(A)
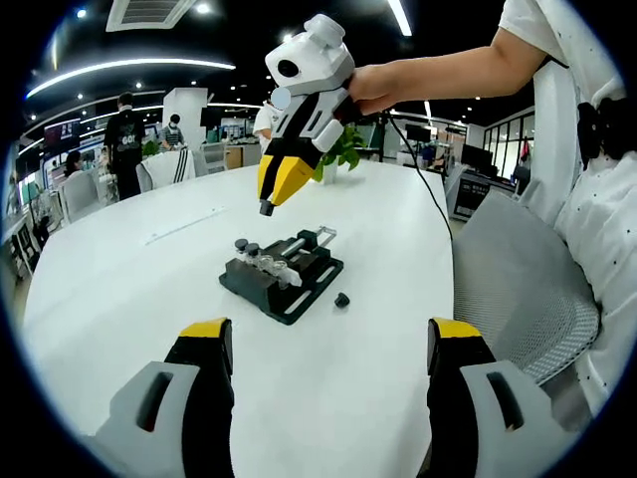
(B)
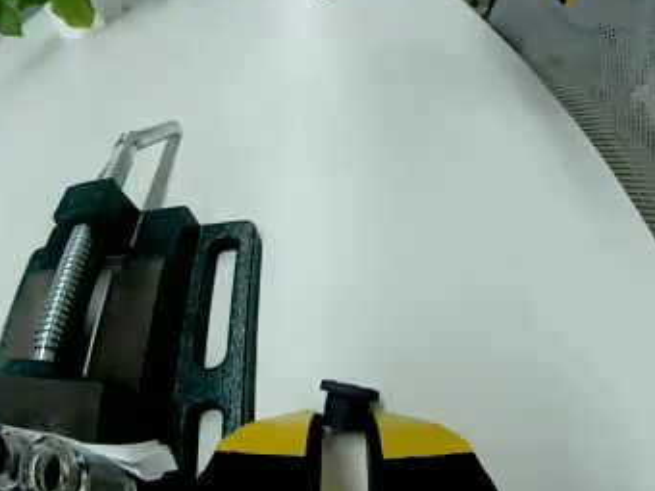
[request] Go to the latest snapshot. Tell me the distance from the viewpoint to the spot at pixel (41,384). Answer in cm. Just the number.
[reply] 9.6
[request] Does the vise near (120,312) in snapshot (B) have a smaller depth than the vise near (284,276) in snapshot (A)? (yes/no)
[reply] Yes
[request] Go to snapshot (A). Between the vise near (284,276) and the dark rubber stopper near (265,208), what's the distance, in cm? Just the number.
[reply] 9.1
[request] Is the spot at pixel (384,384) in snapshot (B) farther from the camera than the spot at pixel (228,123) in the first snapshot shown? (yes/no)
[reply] No
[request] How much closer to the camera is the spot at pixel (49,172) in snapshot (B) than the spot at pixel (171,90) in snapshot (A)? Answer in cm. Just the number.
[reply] 340.4
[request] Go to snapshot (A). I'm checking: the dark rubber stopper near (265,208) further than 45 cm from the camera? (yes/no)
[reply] No
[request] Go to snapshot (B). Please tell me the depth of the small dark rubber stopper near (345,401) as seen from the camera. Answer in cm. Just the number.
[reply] 12.1
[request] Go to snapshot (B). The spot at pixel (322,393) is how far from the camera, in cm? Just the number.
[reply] 13.4
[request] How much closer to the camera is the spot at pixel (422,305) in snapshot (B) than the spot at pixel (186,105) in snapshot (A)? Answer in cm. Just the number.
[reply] 382.2
